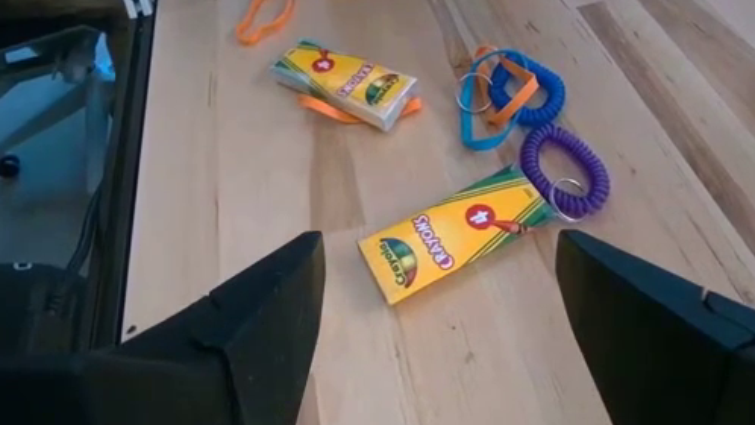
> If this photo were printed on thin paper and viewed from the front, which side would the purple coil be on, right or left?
Right
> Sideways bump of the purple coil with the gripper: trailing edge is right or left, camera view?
Left
